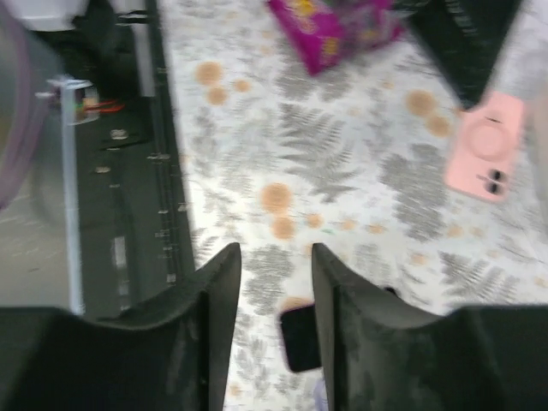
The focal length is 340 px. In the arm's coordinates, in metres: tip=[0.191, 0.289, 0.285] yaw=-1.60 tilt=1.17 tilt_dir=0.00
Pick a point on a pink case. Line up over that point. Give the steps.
Pink case: at (480, 167)
Going straight down, the gripper lands at: (288, 290)
Offset right in the image ≈ 0.251 m
Offset up in the image ≈ 0.152 m
Image right, in the arm's axes = (cos(yaw), sin(yaw)) = (cos(-1.60), sin(-1.60)) = (-0.029, -1.000)
Image up, in the arm's axes = (-sin(yaw), cos(yaw)) = (1.000, -0.029)
Move = offset right · image right + offset up · image up = 0.251 · (-0.029, -1.000) + 0.152 · (1.000, -0.029) = (0.145, -0.255) m
Target = tip + move = (0.191, 0.289) + (0.145, -0.255) = (0.336, 0.034) m
Length of the move = √(0.145² + (-0.255)²) = 0.293 m
Lined up to begin with (within 0.02 m)? 0.293 ≥ 0.02, so no
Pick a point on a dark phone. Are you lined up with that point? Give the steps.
Dark phone: at (297, 323)
Going straight down, the gripper lands at: (288, 290)
Offset right in the image ≈ 0.010 m
Offset up in the image ≈ -0.037 m
Image right, in the arm's axes = (cos(yaw), sin(yaw)) = (cos(-1.60), sin(-1.60)) = (-0.029, -1.000)
Image up, in the arm's axes = (-sin(yaw), cos(yaw)) = (1.000, -0.029)
Move = offset right · image right + offset up · image up = 0.010 · (-0.029, -1.000) + (-0.037) · (1.000, -0.029) = (-0.037, -0.009) m
Target = tip + move = (0.191, 0.289) + (-0.037, -0.009) = (0.154, 0.280) m
Length of the move = √((-0.037)² + (-0.009)²) = 0.038 m
Lined up (within 0.02 m)? 0.038 ≥ 0.02, so no
